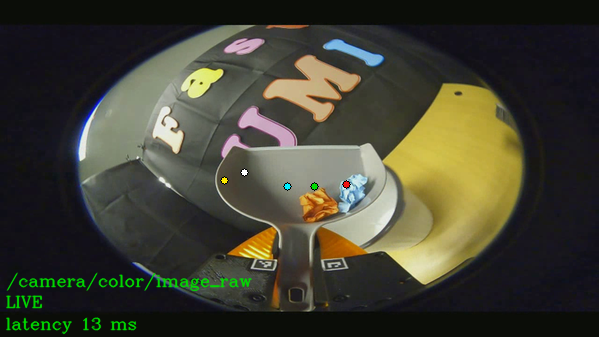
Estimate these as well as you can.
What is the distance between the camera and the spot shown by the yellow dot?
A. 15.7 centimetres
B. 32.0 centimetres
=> A. 15.7 centimetres
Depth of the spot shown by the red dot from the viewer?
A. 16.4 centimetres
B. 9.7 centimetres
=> A. 16.4 centimetres
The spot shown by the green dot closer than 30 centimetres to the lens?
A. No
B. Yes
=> B. Yes
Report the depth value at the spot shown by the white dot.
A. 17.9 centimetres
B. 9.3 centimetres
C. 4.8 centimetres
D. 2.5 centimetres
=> A. 17.9 centimetres
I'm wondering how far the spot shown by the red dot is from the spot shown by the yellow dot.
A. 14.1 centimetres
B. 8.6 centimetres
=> A. 14.1 centimetres
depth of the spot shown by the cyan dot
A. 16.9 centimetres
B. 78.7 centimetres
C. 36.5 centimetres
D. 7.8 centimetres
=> A. 16.9 centimetres
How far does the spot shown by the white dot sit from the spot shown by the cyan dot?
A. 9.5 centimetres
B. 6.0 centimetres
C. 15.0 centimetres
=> B. 6.0 centimetres
